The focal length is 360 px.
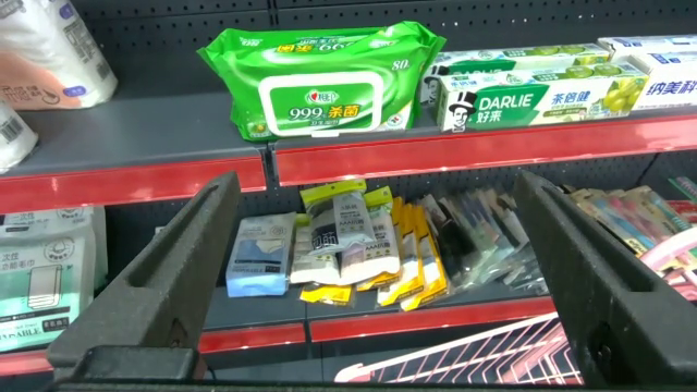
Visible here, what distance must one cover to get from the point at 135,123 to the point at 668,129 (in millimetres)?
640

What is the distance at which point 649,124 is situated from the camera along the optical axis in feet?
1.36

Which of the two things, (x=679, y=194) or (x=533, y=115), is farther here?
(x=679, y=194)

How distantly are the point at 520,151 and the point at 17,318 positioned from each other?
0.85m

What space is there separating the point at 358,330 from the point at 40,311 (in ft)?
2.06

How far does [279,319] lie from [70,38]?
603mm

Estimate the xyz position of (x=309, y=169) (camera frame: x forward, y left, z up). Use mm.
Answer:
(405, 43, 30)

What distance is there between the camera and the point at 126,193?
39.0 centimetres

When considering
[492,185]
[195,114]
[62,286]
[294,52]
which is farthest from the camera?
[492,185]

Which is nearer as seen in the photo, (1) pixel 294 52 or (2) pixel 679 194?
(1) pixel 294 52

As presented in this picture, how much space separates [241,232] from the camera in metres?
0.80

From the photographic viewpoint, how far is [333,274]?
0.74 m

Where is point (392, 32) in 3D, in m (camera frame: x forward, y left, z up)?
(0.344, -0.043, 0.159)

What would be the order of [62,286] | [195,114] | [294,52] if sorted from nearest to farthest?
1. [294,52]
2. [195,114]
3. [62,286]

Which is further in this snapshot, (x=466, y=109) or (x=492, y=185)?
(x=492, y=185)

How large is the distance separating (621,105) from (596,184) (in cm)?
66.1

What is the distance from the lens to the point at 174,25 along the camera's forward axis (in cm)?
55.7

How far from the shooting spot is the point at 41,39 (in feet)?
1.31

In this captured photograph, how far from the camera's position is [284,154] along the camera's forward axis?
39.3 centimetres

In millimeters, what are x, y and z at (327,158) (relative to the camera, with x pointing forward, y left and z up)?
(402, 23, 42)

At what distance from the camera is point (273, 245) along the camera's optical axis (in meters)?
0.77

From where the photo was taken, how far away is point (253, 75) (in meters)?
0.33

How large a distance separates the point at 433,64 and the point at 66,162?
0.42 m
